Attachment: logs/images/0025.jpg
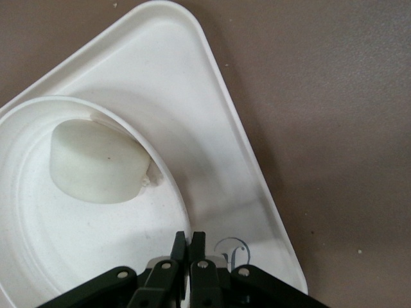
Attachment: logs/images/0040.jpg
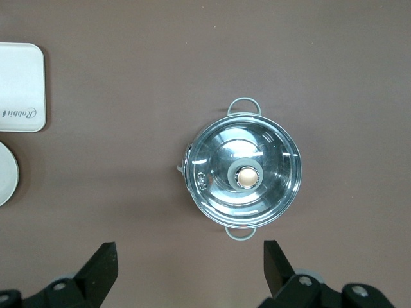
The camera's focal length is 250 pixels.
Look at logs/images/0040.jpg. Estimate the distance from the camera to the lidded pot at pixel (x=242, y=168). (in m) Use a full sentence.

The camera is 0.479 meters from the lidded pot at pixel (x=242, y=168).

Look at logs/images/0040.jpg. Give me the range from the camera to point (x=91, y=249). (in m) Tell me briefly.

It's about 0.677 meters away.

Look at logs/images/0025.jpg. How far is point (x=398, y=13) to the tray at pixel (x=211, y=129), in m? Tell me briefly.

0.113 meters or so.

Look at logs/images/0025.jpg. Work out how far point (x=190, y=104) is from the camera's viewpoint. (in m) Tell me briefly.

About 0.160 meters.

